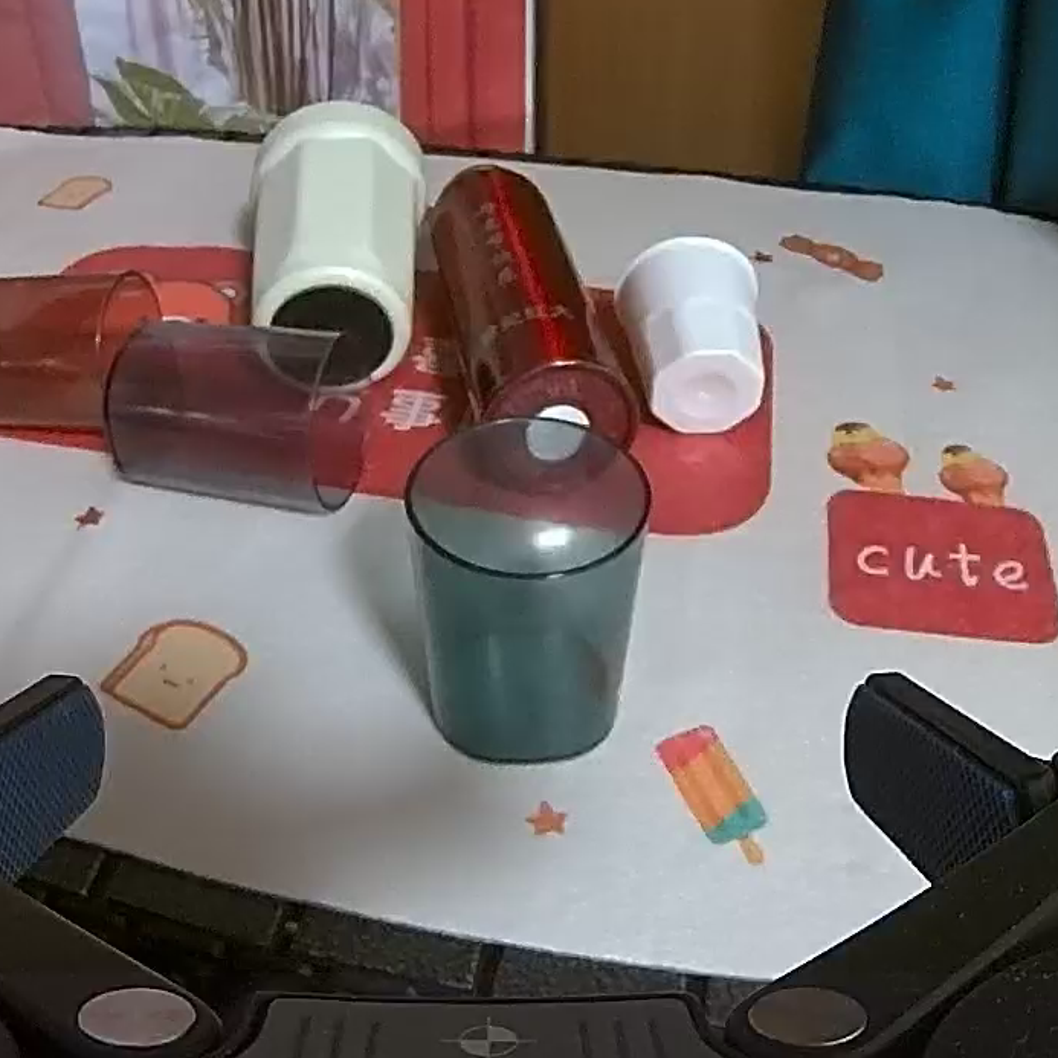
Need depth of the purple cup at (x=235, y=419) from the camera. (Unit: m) ~0.420 m
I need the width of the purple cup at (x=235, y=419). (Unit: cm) ~6.9 cm
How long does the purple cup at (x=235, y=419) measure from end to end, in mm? ~106 mm
